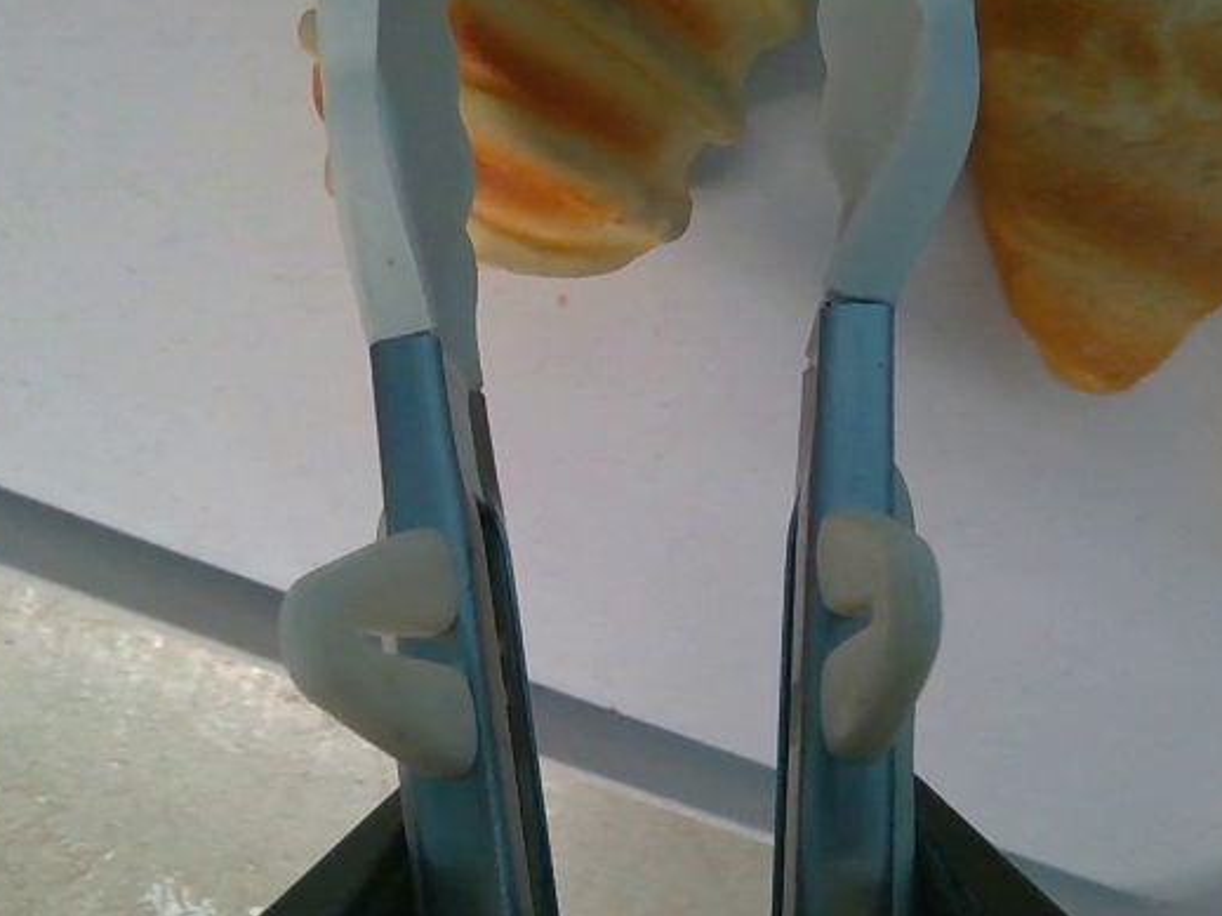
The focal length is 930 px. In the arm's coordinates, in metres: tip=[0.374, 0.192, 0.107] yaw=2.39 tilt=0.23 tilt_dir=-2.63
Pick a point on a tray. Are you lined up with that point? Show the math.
Tray: pixel (149, 271)
Spot straight below the gripper: (627, 540)
Gap right in the image ≈ -0.088 m
Gap up in the image ≈ 0.055 m
Image right, in the arm's axes = (cos(yaw), sin(yaw)) = (cos(2.39), sin(2.39)) = (-0.731, 0.683)
Image up, in the arm's axes = (-sin(yaw), cos(yaw)) = (-0.683, -0.731)
Move = gap right × image right + gap up × image up = -0.088 × (-0.731, 0.683) + 0.055 × (-0.683, -0.731) = (0.027, -0.100) m
New position = tip + move = (0.374, 0.192) + (0.027, -0.100) = (0.401, 0.092) m
Distance to move = √(0.027² + (-0.100)²) = 0.104 m
Lined up (within 0.02 m)? 0.104 ≥ 0.02, so no
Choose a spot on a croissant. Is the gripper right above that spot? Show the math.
Croissant: pixel (1117, 156)
Spot straight below the gripper: (627, 540)
Gap right in the image ≈ 0.074 m
Gap up in the image ≈ 0.070 m
Image right, in the arm's axes = (cos(yaw), sin(yaw)) = (cos(2.39), sin(2.39)) = (-0.731, 0.683)
Image up, in the arm's axes = (-sin(yaw), cos(yaw)) = (-0.683, -0.731)
Move = gap right × image right + gap up × image up = 0.074 × (-0.731, 0.683) + 0.070 × (-0.683, -0.731) = (-0.102, -0.001) m
New position = tip + move = (0.374, 0.192) + (-0.102, -0.001) = (0.272, 0.191) m
Distance to move = √((-0.102)² + (-0.001)²) = 0.102 m
Lined up (within 0.02 m)? 0.102 ≥ 0.02, so no
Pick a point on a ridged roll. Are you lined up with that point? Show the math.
Ridged roll: pixel (575, 107)
Spot straight below the gripper: (627, 540)
Gap right in the image ≈ -0.008 m
Gap up in the image ≈ 0.077 m
Image right, in the arm's axes = (cos(yaw), sin(yaw)) = (cos(2.39), sin(2.39)) = (-0.731, 0.683)
Image up, in the arm's axes = (-sin(yaw), cos(yaw)) = (-0.683, -0.731)
Move = gap right × image right + gap up × image up = -0.008 × (-0.731, 0.683) + 0.077 × (-0.683, -0.731) = (-0.047, -0.062) m
New position = tip + move = (0.374, 0.192) + (-0.047, -0.062) = (0.327, 0.130) m
Distance to move = √((-0.047)² + (-0.062)²) = 0.078 m
Lined up (within 0.02 m)? 0.078 ≥ 0.02, so no
